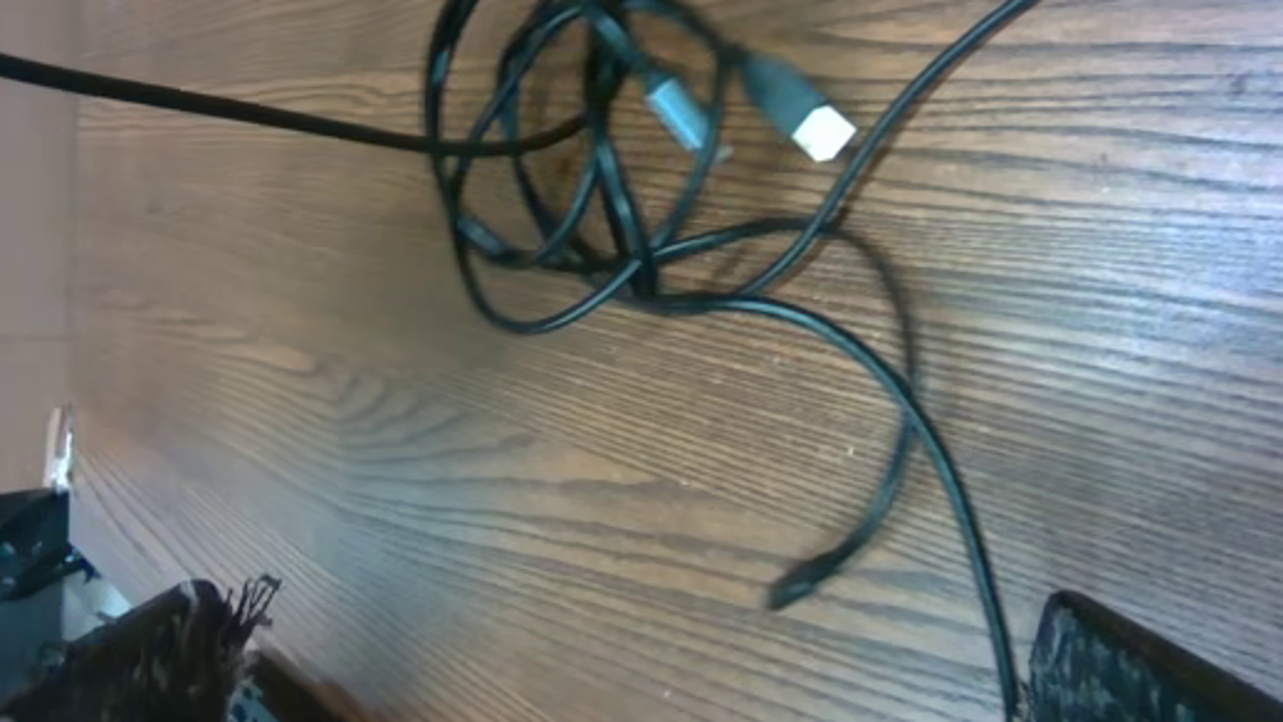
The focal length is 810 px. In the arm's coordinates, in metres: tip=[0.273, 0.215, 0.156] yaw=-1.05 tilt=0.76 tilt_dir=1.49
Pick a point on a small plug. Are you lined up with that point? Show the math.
Small plug: at (799, 112)
Where the gripper would land, going straight down: (1015, 447)
Gap right in the image ≈ -0.067 m
Gap up in the image ≈ 0.103 m
Image right, in the arm's axes = (cos(yaw), sin(yaw)) = (cos(-1.05), sin(-1.05)) = (0.498, -0.867)
Image up, in the arm's axes = (-sin(yaw), cos(yaw)) = (0.867, 0.498)
Move = gap right × image right + gap up × image up = -0.067 × (0.498, -0.867) + 0.103 × (0.867, 0.498) = (0.056, 0.109) m
Goal = tip + move = (0.273, 0.215) + (0.056, 0.109) = (0.329, 0.324) m
Distance to move = √(0.056² + 0.109²) = 0.123 m
Lined up (within 0.02 m)? 0.123 ≥ 0.02, so no
